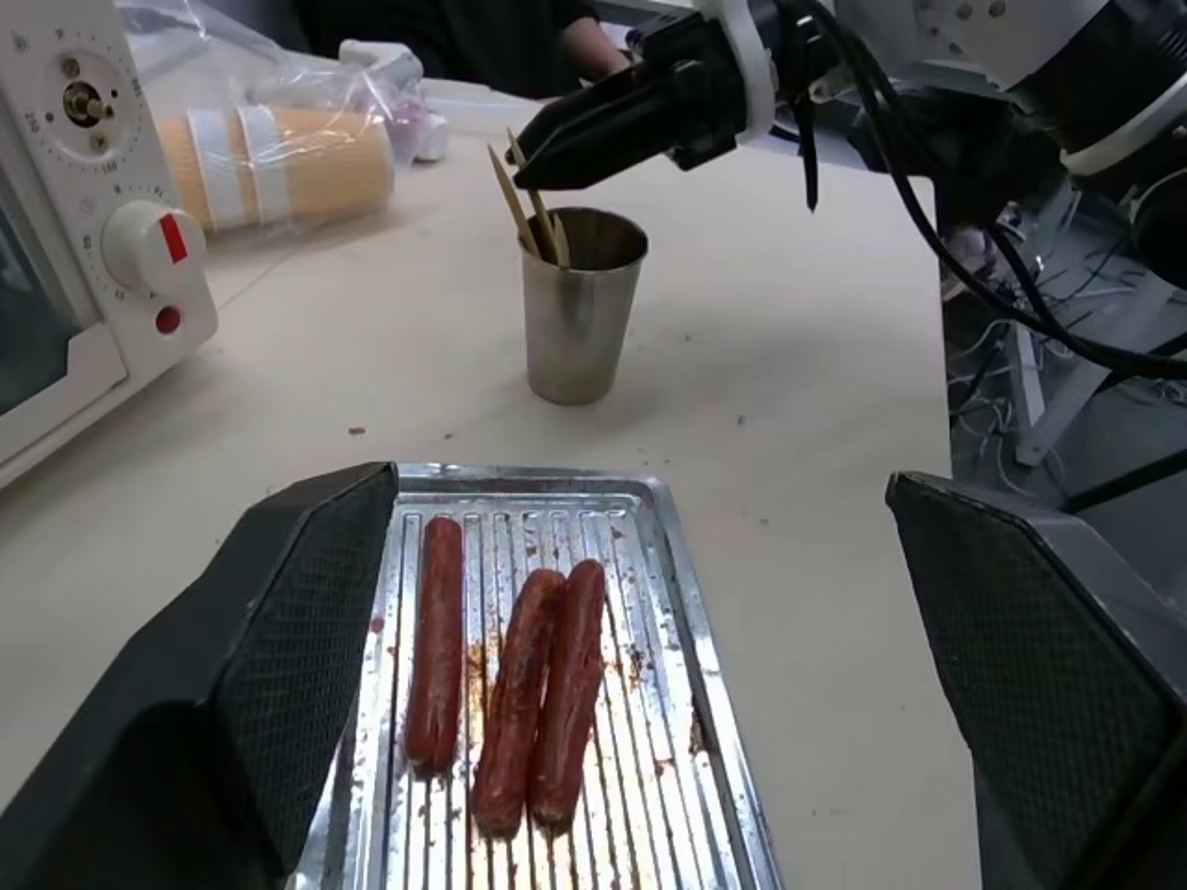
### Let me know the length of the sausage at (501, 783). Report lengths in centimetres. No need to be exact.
9cm.

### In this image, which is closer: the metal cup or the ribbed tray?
The ribbed tray.

